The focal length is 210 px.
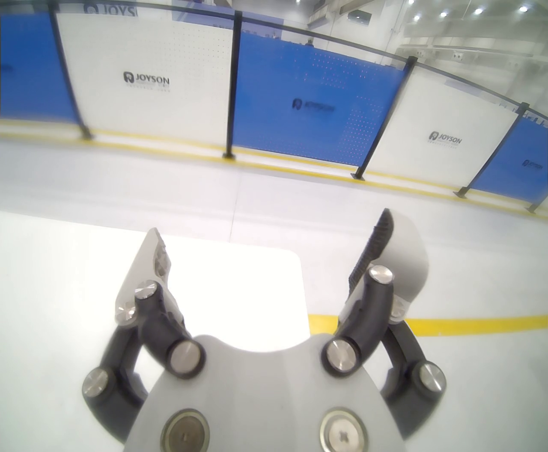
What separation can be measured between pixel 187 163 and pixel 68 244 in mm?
1618

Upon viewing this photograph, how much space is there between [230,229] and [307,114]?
4.345 feet

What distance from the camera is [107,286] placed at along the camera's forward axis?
0.363 meters

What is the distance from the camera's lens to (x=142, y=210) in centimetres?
139.8

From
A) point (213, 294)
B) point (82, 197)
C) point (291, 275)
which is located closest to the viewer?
point (213, 294)

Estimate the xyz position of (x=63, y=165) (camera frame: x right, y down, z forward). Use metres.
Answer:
(-1.714, -0.446, 1.623)

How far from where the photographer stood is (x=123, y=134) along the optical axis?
204.9 centimetres

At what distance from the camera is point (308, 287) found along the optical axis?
1.163 m

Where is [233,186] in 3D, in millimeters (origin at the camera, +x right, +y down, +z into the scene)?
(-305, -265, 1737)

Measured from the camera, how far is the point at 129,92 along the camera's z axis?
1.790 metres

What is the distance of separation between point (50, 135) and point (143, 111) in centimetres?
99.4

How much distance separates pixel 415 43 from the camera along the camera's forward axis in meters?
1.630

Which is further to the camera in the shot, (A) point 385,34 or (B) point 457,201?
(B) point 457,201

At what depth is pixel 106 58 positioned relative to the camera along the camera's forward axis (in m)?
1.610

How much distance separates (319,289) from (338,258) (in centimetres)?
28.5

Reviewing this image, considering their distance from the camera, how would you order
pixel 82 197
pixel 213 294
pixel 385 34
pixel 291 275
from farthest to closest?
pixel 385 34 → pixel 82 197 → pixel 291 275 → pixel 213 294

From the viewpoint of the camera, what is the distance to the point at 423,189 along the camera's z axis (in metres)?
2.319

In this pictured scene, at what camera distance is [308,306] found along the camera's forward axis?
1.082 m

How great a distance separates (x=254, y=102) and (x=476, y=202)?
9.037 ft

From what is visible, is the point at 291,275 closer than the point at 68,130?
Yes

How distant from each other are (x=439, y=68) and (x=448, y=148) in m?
0.849

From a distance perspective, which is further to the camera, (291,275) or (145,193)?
(145,193)

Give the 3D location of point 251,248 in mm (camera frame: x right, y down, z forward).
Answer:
(-42, 71, 481)
